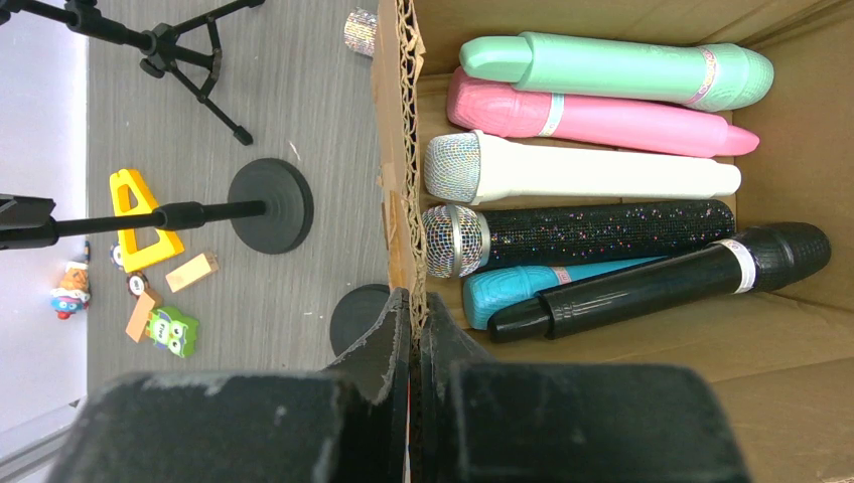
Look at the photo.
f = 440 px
Give your best guess for how wide the mint green microphone at (710, 77) is. (in cm) Roughly is fine. Don't use digits.
=> three centimetres
What's the z-distance of the mint green microphone at (710, 77) from the camera? (in cm) Roughly is fine. Don't use digits.
=> twenty-eight centimetres
Determine the distance from the black microphone at (774, 254) to the mint green microphone at (710, 77). (in cm) Roughly is fine. Don't use digits.
=> twelve centimetres
What is the distance between the camera and the glitter microphone at (573, 235)? (in cm) Roughly is fine. Don't use digits.
=> twenty-nine centimetres
If I'm looking through this camera, how far away is the pink microphone at (635, 125)? (in cm) Roughly is fine. Don't use digits.
=> twenty-nine centimetres
